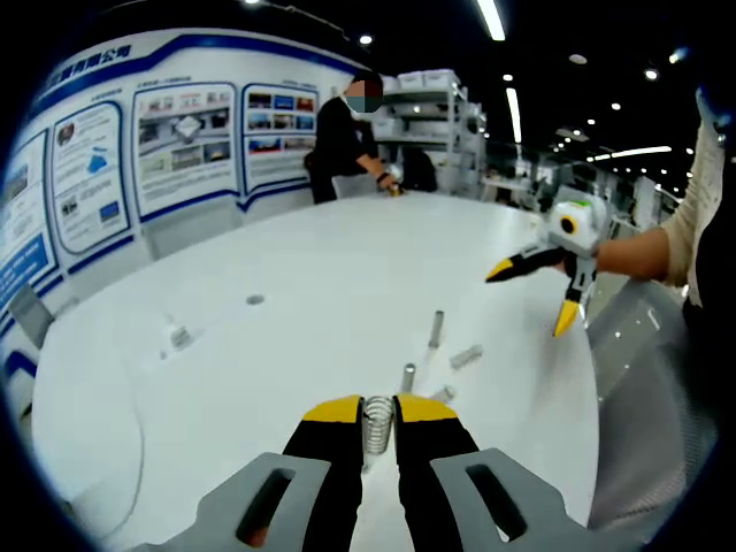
Looking at the spot at (332, 290) and the spot at (515, 214), what sits nearer the lens is the spot at (332, 290).
The camera's distance to the spot at (512, 160) comes out to 4581 millimetres.
The depth of the spot at (420, 316) exceeds that of the spot at (504, 345) by 71 millimetres.
